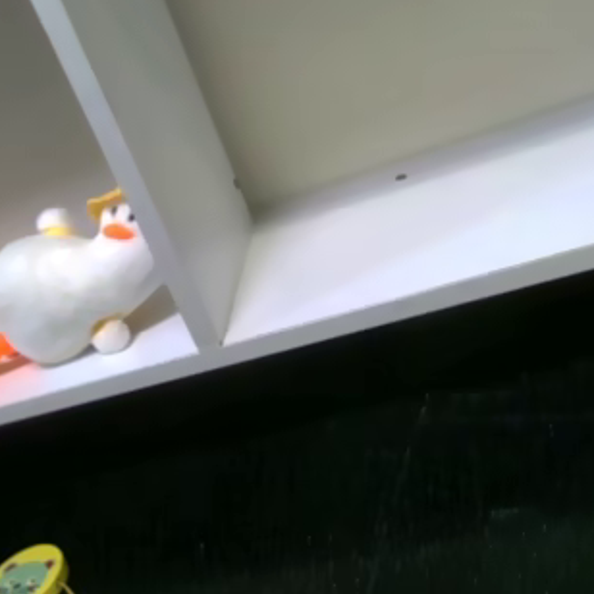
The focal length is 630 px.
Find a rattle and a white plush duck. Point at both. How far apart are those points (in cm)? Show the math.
Rattle: at (24, 585), depth ~ 33.9 cm
White plush duck: at (68, 282), depth ~ 34.8 cm
Offset across the image ~ 16.5 cm
Depth offset = 34.8 - 33.9 = 0.9 cm
Straight-line distance = sqrt(offset across the image**2 + depth offset**2) = sqrt(16.5**2 + 0.9**2) = 16.5 cm
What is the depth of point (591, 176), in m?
0.333
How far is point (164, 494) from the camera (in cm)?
38.4
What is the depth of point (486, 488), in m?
0.297
